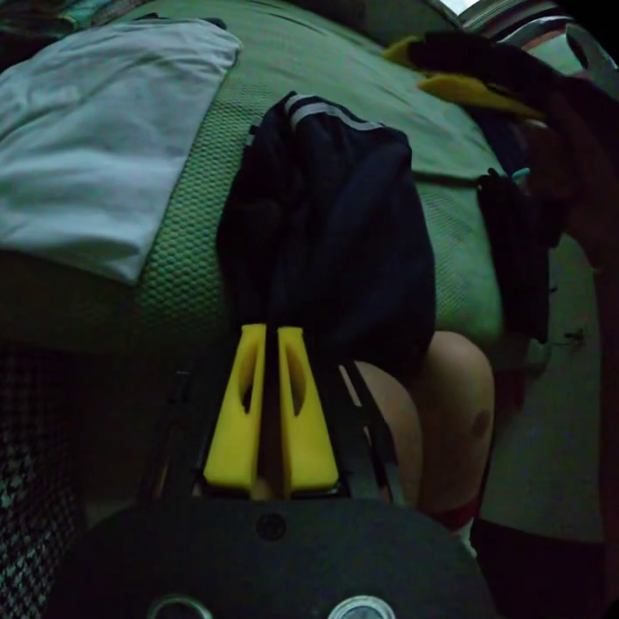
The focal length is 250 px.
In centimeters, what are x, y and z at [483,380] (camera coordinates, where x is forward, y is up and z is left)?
(30.4, -9.4, -26.0)

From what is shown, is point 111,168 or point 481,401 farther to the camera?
point 481,401

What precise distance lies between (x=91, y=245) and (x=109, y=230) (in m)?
0.023

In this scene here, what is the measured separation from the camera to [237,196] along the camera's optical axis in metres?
0.257

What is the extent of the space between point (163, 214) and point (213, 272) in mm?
85

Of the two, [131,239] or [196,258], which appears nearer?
[131,239]

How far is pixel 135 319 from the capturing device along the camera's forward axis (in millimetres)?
216

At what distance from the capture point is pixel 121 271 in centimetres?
18.5

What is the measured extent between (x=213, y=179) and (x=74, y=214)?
0.526 feet

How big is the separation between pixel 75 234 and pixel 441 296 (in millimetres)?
533

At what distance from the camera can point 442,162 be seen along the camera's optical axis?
58.9cm

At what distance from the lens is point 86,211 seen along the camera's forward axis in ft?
0.535

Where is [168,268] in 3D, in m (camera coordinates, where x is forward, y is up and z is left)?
(0.223, 0.046, 0.142)

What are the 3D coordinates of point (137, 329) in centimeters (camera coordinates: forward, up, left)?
(22.2, -1.7, 18.5)

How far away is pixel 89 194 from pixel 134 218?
0.058 m

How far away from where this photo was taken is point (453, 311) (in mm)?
438

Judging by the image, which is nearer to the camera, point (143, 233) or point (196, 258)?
point (143, 233)

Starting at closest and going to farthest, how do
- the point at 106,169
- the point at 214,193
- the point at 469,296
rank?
the point at 106,169 → the point at 214,193 → the point at 469,296

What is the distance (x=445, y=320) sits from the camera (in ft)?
1.391

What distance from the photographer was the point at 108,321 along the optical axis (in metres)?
0.203

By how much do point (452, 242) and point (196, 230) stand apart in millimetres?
511

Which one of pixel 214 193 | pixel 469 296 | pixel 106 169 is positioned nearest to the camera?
pixel 106 169

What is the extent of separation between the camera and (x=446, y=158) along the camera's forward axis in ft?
2.044
